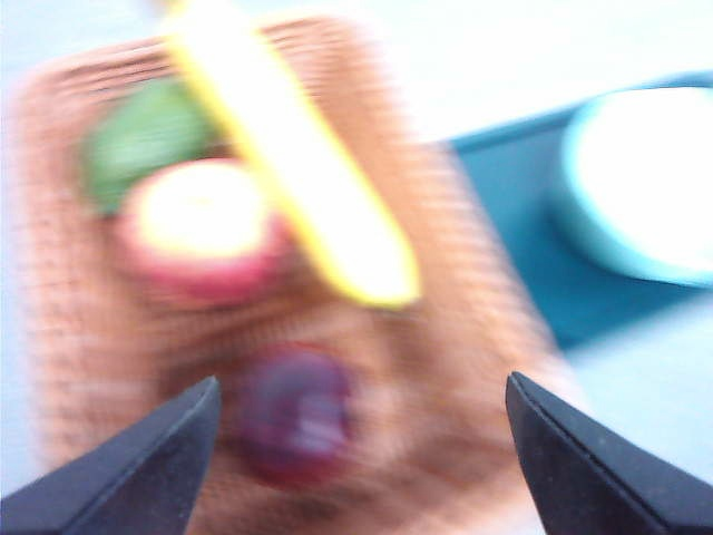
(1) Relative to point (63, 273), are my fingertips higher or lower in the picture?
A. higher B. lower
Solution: B
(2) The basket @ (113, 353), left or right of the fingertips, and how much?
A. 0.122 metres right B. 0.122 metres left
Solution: B
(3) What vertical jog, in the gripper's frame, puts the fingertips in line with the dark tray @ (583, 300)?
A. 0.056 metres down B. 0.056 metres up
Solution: A
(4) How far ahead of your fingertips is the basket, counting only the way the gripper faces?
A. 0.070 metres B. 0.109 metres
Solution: B
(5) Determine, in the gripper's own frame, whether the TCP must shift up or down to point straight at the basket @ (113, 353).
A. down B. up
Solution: A
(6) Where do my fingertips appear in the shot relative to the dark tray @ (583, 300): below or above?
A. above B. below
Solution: B
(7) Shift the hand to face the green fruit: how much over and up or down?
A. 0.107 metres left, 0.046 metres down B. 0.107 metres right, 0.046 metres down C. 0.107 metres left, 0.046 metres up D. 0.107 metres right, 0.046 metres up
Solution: C
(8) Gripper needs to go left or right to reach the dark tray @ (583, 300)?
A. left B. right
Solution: B
